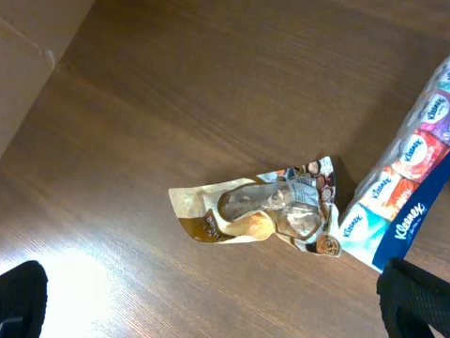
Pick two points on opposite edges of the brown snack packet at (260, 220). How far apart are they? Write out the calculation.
Actual size ≈ 18.1 cm
Endpoints: (190, 235), (335, 205)
Size in the image = √((335 − 190)² + (235 − 205)²) = 148 px
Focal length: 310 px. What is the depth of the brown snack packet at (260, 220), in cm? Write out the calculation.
Distance = focal length × actual size ÷ size in the image = 310 × 18.1 ÷ 148 = 37.9 cm
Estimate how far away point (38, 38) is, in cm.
50.0
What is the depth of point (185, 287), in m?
0.423
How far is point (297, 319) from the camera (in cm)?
38.7
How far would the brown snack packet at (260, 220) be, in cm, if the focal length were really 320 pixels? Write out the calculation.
Distance = focal length × actual size ÷ size in the image = 320 × 18.1 ÷ 148 = 39.1 cm
